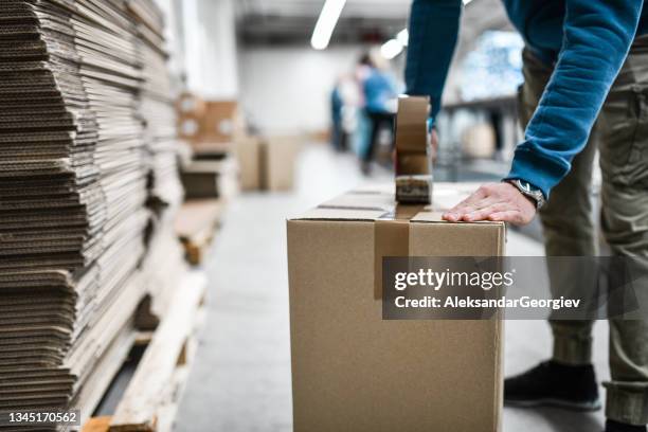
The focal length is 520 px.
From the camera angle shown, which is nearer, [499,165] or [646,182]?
[646,182]

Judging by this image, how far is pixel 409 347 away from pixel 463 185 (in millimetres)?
558

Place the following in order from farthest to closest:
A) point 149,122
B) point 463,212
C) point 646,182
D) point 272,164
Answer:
point 272,164
point 149,122
point 646,182
point 463,212

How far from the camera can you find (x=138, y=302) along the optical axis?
169 centimetres

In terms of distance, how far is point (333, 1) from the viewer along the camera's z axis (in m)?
2.32

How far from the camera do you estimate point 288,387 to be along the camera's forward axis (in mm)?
1581

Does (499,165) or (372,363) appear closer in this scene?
(372,363)

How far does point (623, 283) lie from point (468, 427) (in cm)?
50

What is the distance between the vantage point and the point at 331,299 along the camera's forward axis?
949 millimetres

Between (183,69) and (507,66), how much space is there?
3392mm

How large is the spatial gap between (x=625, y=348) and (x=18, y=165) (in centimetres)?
133

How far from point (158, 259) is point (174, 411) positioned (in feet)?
2.45

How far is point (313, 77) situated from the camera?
1862cm

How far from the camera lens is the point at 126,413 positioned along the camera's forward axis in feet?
3.88

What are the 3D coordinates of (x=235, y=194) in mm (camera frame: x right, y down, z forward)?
(-931, -229, 5492)

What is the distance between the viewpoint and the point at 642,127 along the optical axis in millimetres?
1077

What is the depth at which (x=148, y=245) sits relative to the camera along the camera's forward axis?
6.23 feet

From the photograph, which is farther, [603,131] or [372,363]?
[603,131]

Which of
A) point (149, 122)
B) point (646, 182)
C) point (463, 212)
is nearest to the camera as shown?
point (463, 212)

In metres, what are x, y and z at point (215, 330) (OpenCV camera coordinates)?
(-0.43, 0.45, 2.06)

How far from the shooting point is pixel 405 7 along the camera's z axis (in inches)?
557

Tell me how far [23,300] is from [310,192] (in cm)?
478

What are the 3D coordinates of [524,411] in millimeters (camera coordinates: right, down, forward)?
(537, 523, 1396)
